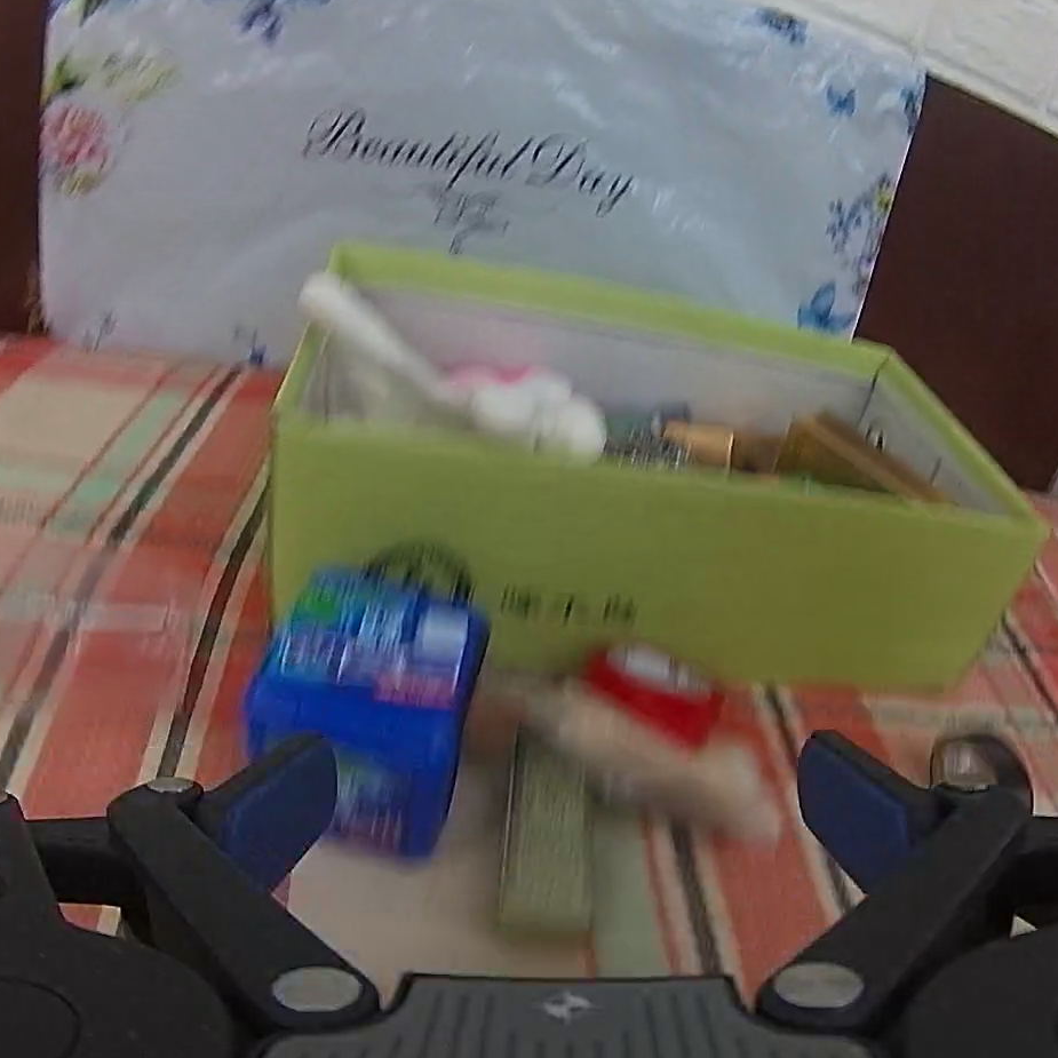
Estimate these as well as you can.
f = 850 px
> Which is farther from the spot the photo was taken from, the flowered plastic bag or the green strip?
The flowered plastic bag
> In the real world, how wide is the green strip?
0.024 m
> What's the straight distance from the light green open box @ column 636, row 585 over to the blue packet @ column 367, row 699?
0.105 m
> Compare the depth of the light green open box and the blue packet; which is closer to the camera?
The blue packet
